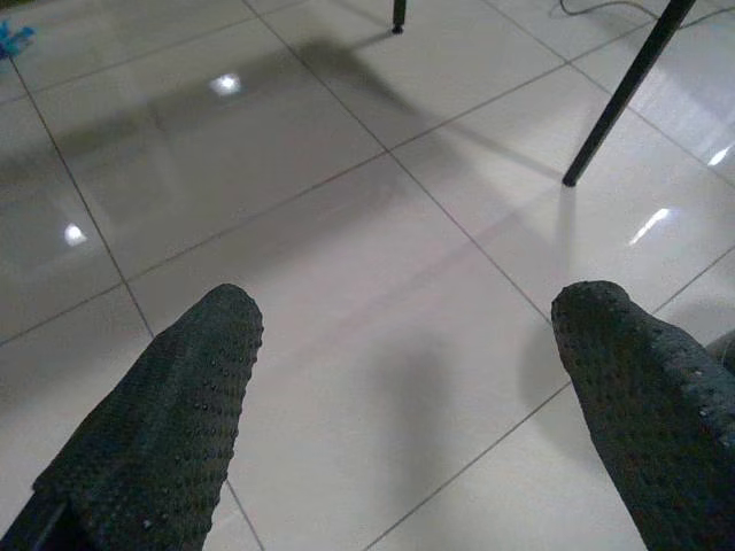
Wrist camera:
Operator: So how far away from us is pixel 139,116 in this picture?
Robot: 96.8 cm.
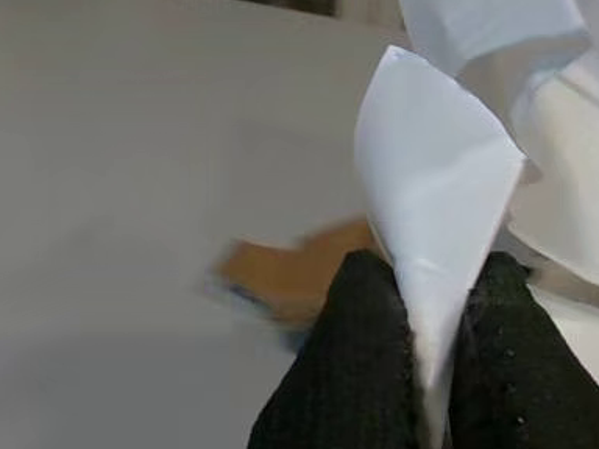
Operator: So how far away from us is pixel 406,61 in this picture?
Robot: 9.9 cm.
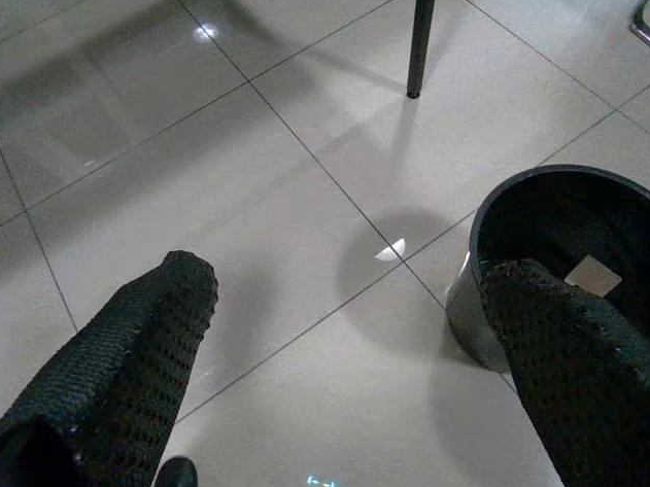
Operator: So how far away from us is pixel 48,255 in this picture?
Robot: 83.1 cm.
